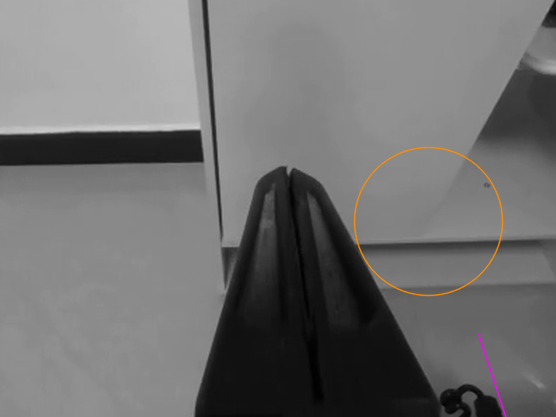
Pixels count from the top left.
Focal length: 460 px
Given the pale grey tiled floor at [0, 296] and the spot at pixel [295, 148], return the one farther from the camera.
pale grey tiled floor at [0, 296]
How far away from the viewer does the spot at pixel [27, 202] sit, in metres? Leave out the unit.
0.750
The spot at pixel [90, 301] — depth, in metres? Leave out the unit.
0.666
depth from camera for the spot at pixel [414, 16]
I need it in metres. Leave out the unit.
0.355
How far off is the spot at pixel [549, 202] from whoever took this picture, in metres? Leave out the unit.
0.638
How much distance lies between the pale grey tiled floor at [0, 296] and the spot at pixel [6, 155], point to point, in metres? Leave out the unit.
0.261
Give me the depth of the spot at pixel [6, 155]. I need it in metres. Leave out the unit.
0.770
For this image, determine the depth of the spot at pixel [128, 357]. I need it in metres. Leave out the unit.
0.626
